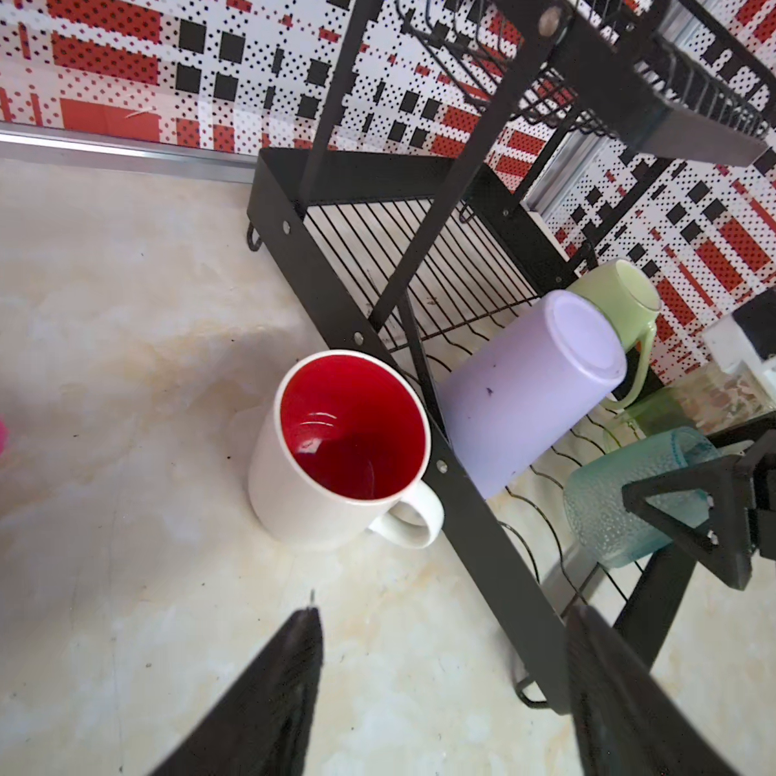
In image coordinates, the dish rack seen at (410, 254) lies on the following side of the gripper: left.
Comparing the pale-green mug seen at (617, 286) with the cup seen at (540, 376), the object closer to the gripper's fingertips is the cup.
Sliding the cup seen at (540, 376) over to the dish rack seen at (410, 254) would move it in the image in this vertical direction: up.
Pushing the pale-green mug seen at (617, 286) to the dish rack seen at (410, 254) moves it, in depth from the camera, closer
